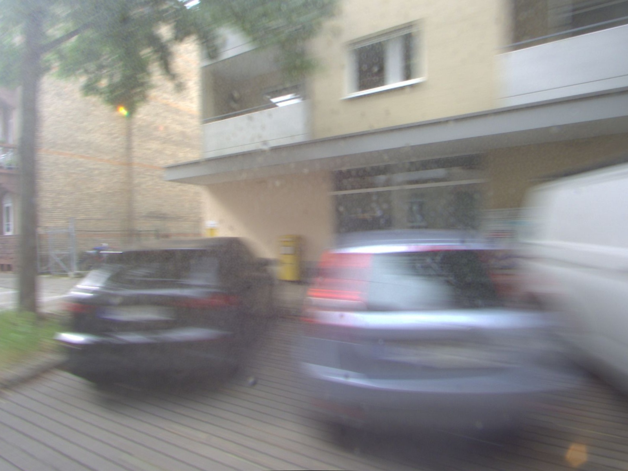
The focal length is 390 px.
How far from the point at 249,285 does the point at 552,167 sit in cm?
671

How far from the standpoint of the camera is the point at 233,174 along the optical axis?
422 inches

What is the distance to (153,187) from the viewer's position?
20.6 meters

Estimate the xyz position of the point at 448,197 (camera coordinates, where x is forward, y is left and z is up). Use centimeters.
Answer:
(883, -306, 83)

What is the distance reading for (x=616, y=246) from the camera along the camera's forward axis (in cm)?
307

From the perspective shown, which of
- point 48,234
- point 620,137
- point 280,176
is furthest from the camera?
point 48,234

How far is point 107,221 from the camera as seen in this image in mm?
18717

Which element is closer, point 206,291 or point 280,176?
point 206,291

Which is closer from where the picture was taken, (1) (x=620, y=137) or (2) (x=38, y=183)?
(2) (x=38, y=183)

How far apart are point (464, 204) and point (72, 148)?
56.1 feet

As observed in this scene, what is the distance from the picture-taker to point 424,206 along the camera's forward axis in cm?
908

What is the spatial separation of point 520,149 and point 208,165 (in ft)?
24.7

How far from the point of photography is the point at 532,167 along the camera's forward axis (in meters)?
7.90

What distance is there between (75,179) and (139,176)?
9.90ft

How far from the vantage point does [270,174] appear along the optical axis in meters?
10.7

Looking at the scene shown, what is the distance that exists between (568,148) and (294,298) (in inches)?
242

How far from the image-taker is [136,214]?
19698mm

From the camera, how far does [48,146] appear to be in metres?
16.6

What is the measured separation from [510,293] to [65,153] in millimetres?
19630

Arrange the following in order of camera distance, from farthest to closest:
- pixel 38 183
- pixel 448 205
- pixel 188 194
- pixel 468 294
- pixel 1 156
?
pixel 188 194, pixel 1 156, pixel 448 205, pixel 38 183, pixel 468 294

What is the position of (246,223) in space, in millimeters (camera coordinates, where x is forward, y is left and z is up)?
(11743, 2071, 345)

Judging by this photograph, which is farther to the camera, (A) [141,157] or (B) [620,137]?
(A) [141,157]

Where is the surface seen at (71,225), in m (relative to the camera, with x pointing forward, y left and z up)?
(14.49, 9.19, 0.36)
